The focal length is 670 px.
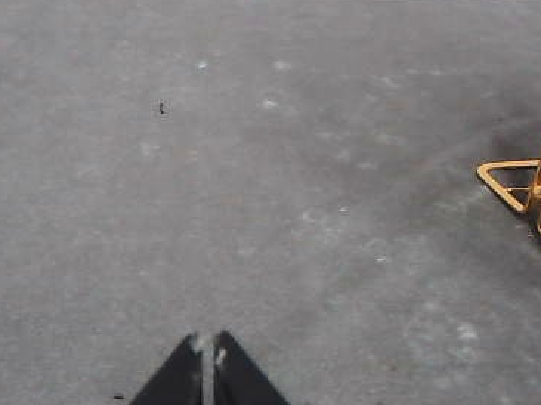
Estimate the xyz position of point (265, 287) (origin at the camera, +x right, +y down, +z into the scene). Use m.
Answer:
(-0.002, 0.039, 0.312)

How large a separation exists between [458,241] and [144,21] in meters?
0.364

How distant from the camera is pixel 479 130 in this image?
461mm

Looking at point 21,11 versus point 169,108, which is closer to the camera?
point 169,108

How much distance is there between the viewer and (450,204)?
0.385 meters

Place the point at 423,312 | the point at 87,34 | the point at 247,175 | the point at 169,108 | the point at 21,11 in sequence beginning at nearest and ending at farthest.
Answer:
the point at 423,312, the point at 247,175, the point at 169,108, the point at 87,34, the point at 21,11

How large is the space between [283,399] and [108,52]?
0.474 metres

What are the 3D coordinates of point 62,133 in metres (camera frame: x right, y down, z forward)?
(-0.132, -0.044, 0.415)

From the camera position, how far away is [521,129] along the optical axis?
468 mm

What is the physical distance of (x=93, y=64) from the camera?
0.506m

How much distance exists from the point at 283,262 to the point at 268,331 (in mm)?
48

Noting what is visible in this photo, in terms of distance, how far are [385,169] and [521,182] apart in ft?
0.252

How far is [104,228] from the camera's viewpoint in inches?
13.34

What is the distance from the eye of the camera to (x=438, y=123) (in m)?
0.467

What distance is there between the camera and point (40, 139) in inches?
15.99

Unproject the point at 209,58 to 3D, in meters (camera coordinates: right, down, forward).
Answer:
(-0.049, -0.116, 0.533)

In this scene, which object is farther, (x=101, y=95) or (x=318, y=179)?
(x=101, y=95)

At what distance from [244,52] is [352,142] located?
0.158m

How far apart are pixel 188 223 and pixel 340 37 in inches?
12.09

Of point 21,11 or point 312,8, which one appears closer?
point 21,11

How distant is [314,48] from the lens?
1.861 ft

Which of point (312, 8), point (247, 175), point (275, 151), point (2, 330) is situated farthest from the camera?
point (312, 8)

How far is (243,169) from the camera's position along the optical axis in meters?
0.397
